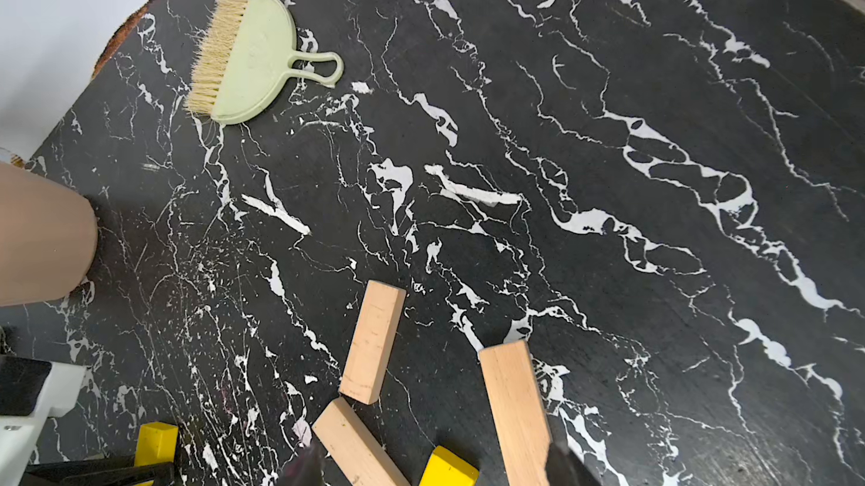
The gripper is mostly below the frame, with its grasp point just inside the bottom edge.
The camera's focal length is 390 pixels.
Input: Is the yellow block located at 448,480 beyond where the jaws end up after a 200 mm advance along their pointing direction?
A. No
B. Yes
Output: A
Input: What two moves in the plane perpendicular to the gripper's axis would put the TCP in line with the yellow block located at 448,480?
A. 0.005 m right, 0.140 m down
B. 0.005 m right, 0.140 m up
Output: A
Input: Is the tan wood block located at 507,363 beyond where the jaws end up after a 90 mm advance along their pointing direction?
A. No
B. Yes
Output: B
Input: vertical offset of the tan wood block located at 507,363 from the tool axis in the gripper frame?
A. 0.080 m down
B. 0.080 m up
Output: A
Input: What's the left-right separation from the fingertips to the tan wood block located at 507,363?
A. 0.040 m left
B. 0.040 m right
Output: B
